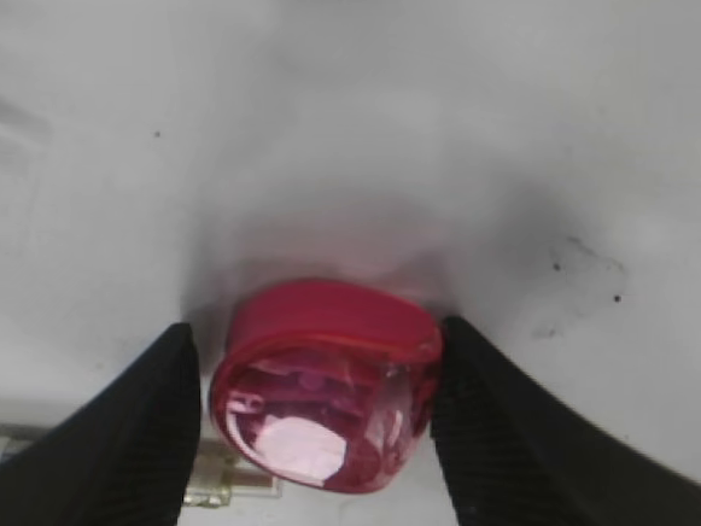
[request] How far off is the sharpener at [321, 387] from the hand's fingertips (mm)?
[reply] 17 millimeters
